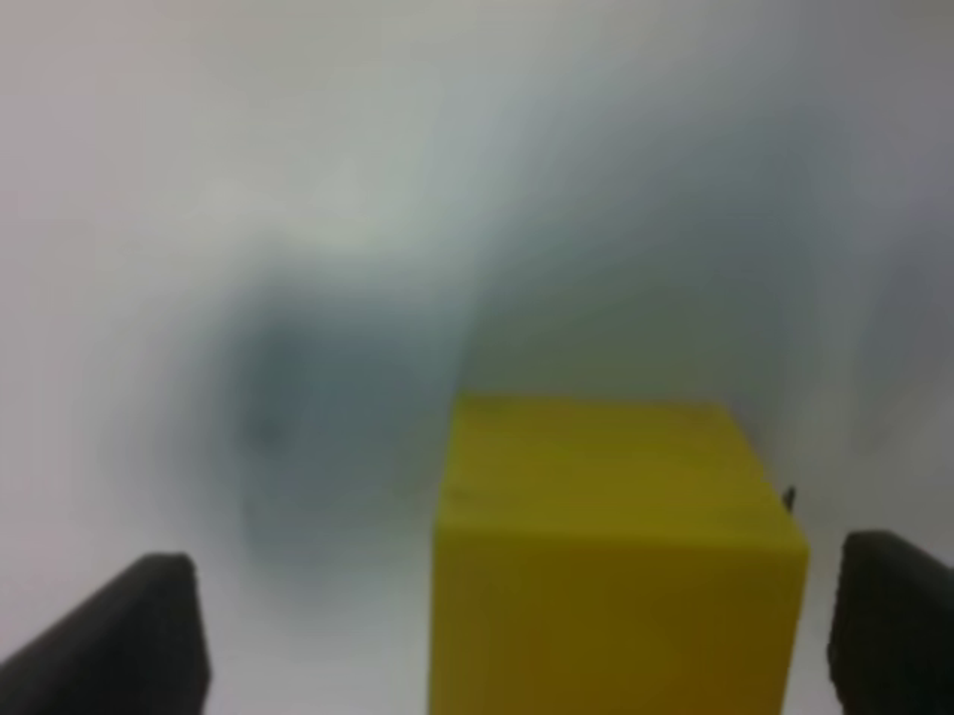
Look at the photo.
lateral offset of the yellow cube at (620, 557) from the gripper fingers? Right: 1.2 centimetres
